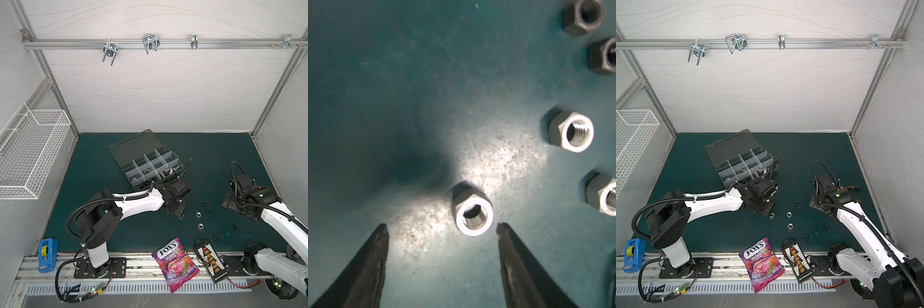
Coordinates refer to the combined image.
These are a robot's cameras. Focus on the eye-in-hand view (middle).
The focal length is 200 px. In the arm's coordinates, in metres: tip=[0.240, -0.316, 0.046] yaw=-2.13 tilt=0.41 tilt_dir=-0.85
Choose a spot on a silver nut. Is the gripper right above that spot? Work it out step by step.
Silver nut: at (474, 214)
Where the gripper would land: (433, 203)
Offset right in the image ≈ 0.027 m
Offset up in the image ≈ -0.008 m
Image right, in the arm's axes = (cos(yaw), sin(yaw)) = (cos(-2.13), sin(-2.13)) = (-0.531, -0.848)
Image up, in the arm's axes = (-sin(yaw), cos(yaw)) = (0.848, -0.531)
Move = offset right × image right + offset up × image up = 0.027 × (-0.531, -0.848) + (-0.008) × (0.848, -0.531) = (-0.021, -0.019) m
Target = tip + move = (0.240, -0.316) + (-0.021, -0.019) = (0.219, -0.335) m
Distance to move = √((-0.021)² + (-0.019)²) = 0.028 m
Lined up (within 0.02 m)? 0.028 ≥ 0.02, so no
